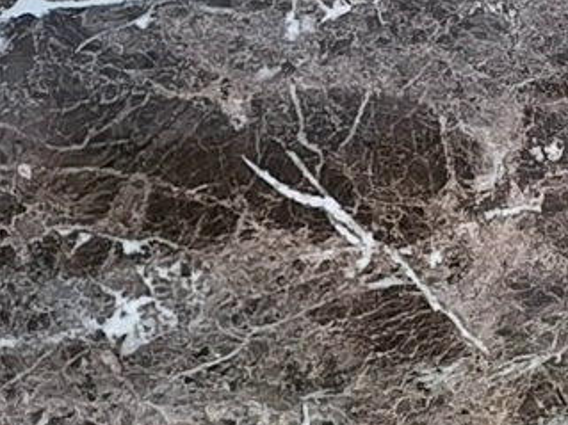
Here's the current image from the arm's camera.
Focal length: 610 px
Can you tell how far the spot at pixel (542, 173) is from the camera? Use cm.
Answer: 34.7 cm
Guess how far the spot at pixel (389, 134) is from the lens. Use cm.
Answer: 31.9 cm
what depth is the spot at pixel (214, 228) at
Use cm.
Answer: 28.7 cm
